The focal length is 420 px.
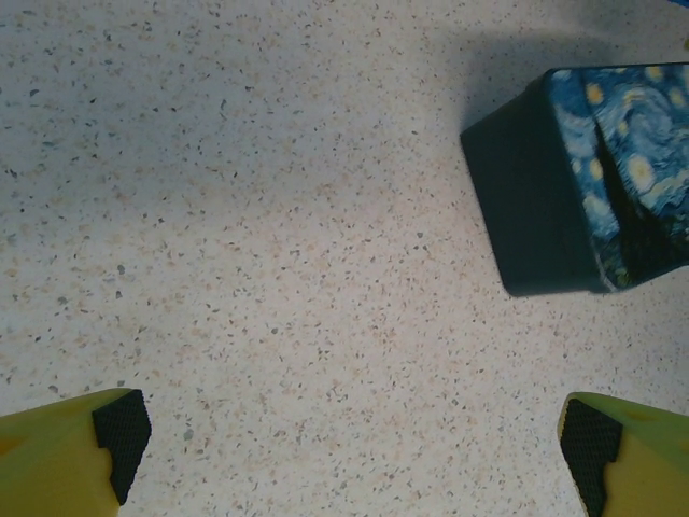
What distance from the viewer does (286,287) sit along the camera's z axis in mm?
227

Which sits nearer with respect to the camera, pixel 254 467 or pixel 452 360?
pixel 254 467

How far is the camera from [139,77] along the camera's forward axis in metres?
0.214

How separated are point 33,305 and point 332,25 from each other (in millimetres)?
229

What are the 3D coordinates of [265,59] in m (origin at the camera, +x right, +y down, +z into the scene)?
(-0.046, -0.116, 0.244)

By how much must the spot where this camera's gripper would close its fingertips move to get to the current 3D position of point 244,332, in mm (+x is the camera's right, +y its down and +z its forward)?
(-52, 4, 121)

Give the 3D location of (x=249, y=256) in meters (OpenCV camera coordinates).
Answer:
(-0.050, -0.001, 0.221)

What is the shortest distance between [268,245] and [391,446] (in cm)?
13.2

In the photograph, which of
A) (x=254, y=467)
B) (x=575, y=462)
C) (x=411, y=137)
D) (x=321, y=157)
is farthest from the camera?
(x=411, y=137)

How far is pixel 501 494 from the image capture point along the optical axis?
0.259 m

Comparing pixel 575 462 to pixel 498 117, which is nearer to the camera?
pixel 575 462

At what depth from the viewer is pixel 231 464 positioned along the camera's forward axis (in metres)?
0.201

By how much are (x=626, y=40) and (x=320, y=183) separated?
36.8 cm

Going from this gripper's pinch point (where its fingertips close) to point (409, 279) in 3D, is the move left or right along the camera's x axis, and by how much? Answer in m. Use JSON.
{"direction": "right", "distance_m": 0.039}

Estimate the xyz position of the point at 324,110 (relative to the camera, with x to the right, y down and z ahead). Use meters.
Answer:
(-0.012, -0.090, 0.254)

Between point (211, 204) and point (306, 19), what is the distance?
13.6 cm

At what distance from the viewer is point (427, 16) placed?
0.302 metres

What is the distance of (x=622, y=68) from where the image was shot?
256 millimetres

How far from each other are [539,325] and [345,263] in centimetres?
15.5

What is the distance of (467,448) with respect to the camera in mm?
255

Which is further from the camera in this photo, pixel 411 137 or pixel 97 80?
pixel 411 137

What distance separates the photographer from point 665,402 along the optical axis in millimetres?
337

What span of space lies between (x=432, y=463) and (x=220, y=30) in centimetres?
27.8

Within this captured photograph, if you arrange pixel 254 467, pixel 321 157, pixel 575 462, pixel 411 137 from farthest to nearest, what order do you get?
pixel 411 137 → pixel 321 157 → pixel 254 467 → pixel 575 462

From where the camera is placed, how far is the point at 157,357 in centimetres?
19.6

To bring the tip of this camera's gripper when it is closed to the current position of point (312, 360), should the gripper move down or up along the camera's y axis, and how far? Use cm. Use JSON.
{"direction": "down", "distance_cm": 2.1}

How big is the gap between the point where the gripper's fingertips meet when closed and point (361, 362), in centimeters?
14.6
